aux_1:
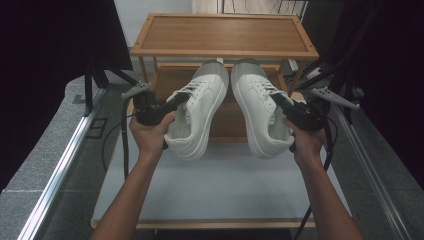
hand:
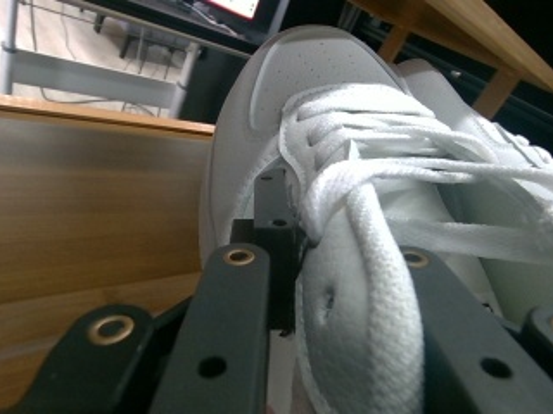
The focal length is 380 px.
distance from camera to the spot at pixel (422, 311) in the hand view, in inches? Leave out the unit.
2.4
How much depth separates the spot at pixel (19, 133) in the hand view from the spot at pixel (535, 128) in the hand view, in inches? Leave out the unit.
31.3
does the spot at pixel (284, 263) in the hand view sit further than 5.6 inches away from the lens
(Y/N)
N.
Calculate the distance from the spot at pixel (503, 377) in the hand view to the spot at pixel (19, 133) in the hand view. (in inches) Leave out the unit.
12.5
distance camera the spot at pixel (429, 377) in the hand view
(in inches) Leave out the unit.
2.2
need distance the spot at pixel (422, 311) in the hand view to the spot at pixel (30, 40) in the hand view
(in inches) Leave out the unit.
81.2
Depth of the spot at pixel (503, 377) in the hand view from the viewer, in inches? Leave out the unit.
2.0
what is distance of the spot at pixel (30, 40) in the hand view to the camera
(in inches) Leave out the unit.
64.5
